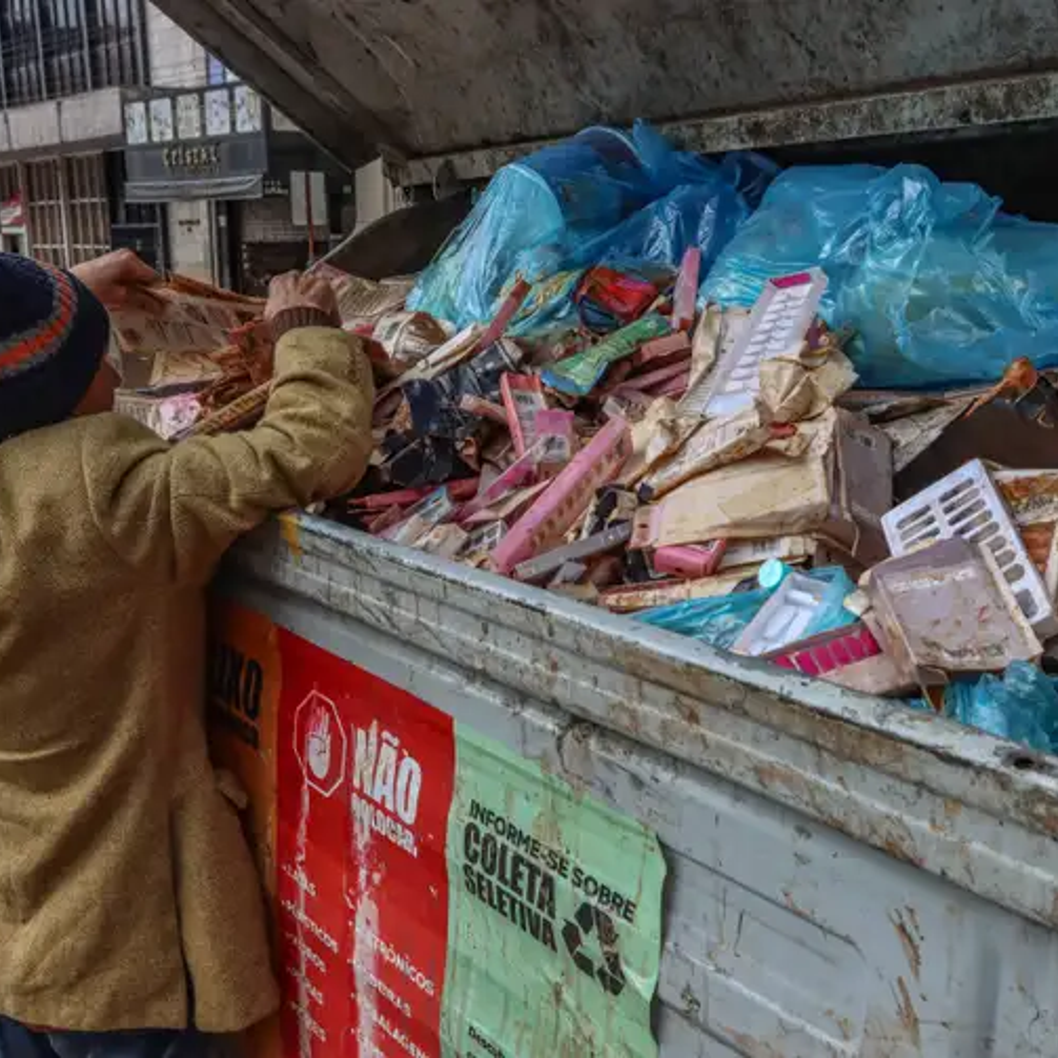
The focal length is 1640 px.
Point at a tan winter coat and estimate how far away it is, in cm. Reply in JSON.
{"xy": [89, 688], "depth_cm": 190.1}
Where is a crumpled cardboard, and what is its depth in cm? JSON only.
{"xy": [785, 493], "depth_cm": 175.3}
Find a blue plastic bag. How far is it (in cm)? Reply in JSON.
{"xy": [947, 278], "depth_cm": 221.9}
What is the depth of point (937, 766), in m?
1.223
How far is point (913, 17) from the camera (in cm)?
233.8
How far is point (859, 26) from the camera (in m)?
2.417
